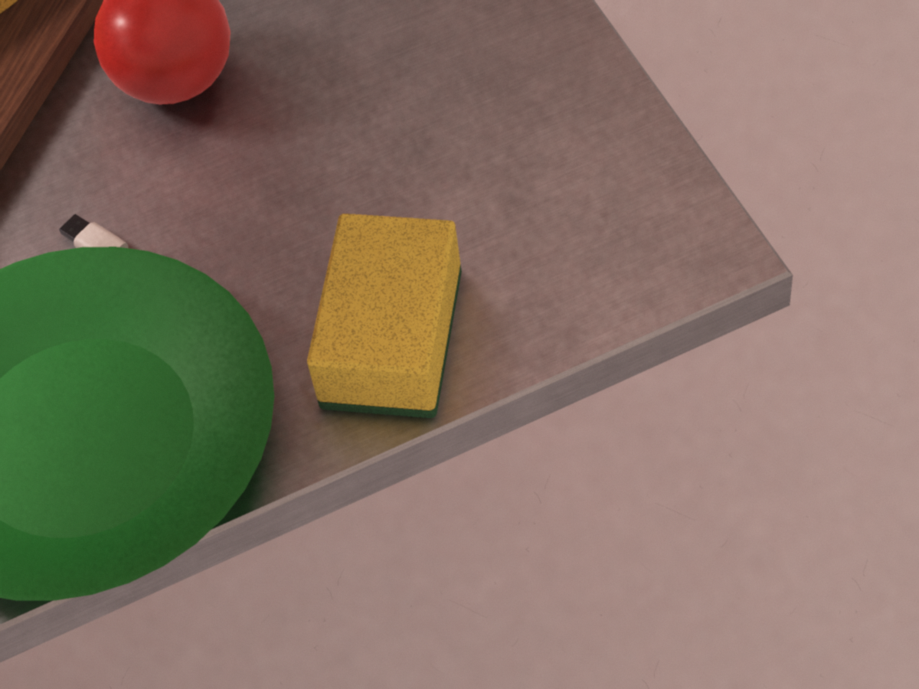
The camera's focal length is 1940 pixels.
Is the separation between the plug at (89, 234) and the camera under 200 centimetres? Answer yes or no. yes
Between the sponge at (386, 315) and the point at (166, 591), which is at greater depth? The point at (166, 591) is the farther one.
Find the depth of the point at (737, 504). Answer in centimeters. Maybe 160.2 centimetres.
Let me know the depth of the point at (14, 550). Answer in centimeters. Its depth is about 87.6 centimetres.
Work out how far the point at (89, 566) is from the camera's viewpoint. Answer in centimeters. Maybe 86.3 centimetres.
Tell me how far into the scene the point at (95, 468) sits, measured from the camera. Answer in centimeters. Approximately 90.2 centimetres.
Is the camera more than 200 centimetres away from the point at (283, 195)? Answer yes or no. no
